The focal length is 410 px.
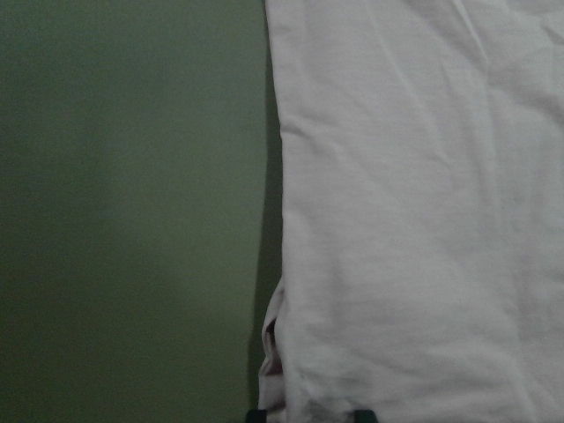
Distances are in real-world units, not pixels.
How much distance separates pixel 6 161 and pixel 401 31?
172 mm

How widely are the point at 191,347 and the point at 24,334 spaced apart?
6.3 cm

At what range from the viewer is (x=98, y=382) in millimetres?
155

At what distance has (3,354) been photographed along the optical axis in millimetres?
154

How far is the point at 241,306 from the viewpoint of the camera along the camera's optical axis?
0.531 ft

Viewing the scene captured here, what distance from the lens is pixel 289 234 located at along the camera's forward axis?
0.530 ft

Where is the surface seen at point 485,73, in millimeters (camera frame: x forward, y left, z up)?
(179, -89, 61)

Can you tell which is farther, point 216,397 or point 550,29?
point 550,29

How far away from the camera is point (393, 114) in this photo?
0.174 meters

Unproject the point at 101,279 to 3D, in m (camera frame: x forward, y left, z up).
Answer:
(0.159, 0.070, -0.026)

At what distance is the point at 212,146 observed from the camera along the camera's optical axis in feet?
0.552

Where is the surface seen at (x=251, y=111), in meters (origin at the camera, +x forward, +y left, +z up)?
(0.171, 0.013, 0.043)

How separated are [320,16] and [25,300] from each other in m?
0.166

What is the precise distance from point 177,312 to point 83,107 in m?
0.091

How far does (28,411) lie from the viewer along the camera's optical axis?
0.152 metres

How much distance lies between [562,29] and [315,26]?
0.113m

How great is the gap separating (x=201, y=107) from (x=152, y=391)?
114 mm

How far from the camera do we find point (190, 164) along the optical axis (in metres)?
0.167

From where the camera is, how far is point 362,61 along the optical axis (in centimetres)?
17.6

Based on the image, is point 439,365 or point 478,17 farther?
point 478,17

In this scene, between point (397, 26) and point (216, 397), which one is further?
point (397, 26)
